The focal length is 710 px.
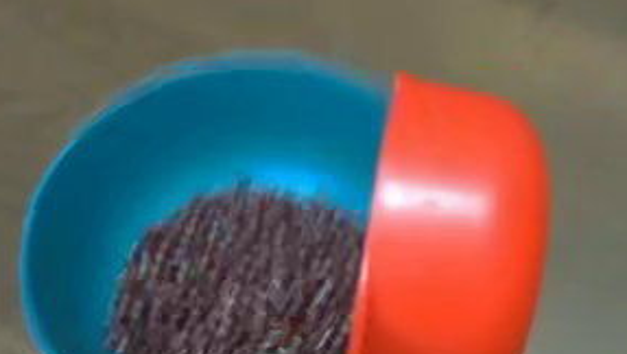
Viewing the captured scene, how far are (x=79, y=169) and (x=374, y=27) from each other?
0.239m

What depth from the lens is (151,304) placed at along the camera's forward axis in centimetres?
30.0

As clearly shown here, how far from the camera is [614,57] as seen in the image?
0.452 metres

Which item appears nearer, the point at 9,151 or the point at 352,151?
the point at 352,151

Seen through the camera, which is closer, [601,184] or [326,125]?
[326,125]

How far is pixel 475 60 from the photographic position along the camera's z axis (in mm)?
453

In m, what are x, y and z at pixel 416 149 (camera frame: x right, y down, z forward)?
(0.016, -0.004, 0.110)

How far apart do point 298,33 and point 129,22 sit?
0.108 m

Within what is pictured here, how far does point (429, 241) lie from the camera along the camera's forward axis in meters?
0.105

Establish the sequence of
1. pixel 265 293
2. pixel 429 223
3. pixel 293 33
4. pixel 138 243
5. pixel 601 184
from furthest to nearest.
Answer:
1. pixel 293 33
2. pixel 601 184
3. pixel 138 243
4. pixel 265 293
5. pixel 429 223

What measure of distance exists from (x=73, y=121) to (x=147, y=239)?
13.8 centimetres

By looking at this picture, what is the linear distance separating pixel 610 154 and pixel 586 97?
0.044m

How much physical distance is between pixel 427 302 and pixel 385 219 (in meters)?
0.014

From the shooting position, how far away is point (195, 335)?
11.38 inches

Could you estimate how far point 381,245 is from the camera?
0.105 meters

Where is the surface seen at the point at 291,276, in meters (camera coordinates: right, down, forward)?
(-0.009, 0.043, 0.306)

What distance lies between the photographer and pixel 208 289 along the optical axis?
0.301 m

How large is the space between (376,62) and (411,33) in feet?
0.112

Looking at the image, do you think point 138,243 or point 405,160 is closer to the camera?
point 405,160

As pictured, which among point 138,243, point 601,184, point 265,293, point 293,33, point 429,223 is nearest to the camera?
point 429,223

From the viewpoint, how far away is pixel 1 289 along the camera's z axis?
0.369m

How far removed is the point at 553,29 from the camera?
0.467 m

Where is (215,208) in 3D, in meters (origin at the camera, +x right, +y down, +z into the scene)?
(-0.045, 0.015, 0.333)
